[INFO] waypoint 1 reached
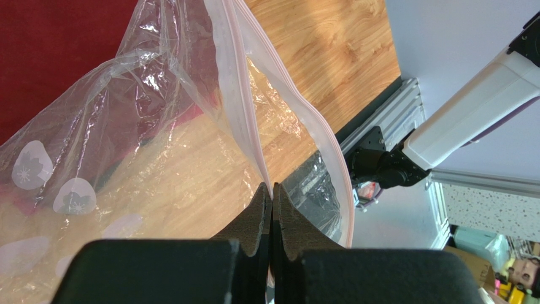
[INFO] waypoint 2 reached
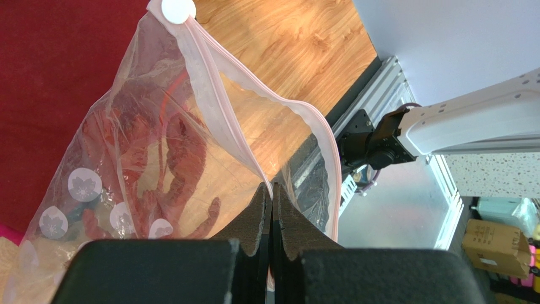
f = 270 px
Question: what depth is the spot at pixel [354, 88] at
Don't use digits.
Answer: five hundred ninety-nine millimetres

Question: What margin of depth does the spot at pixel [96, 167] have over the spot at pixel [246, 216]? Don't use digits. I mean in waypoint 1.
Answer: one hundred seventy millimetres

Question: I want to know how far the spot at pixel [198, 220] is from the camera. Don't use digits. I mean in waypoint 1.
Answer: three hundred sixty-two millimetres

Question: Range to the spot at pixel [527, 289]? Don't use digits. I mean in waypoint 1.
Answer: three thousand ninety-four millimetres

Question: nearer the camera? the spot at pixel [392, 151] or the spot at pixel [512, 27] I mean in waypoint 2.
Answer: the spot at pixel [392, 151]

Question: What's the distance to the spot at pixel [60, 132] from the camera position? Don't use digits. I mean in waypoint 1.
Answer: two hundred thirty-nine millimetres

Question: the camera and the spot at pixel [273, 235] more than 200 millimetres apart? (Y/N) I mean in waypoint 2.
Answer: N

